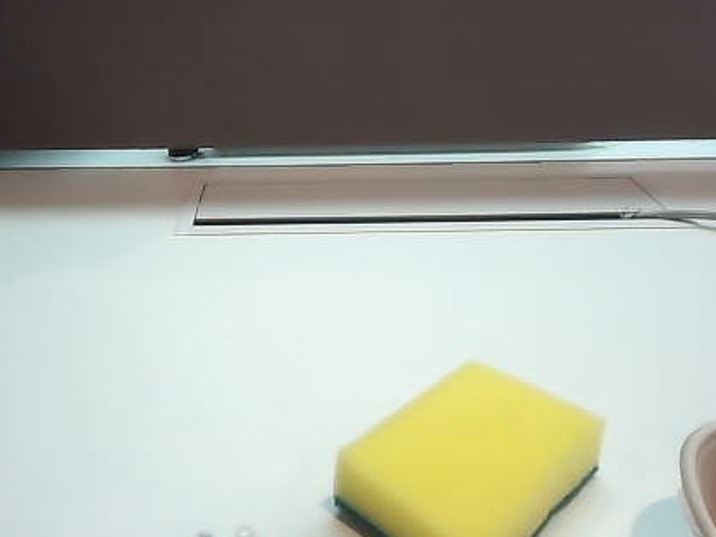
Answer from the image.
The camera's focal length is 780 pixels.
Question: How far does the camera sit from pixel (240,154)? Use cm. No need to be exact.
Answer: Roughly 73 centimetres from the viewpoint.

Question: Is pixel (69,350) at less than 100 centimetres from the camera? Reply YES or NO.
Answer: YES.

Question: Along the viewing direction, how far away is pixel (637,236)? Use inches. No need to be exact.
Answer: About 23 inches from the camera.

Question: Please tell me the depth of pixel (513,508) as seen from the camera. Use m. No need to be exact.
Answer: Depth: 0.30 metres.

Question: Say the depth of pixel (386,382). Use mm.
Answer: Pixel (386,382) sits about 419 millimetres away.

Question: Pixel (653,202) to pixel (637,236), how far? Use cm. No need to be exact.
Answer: roughly 7 centimetres

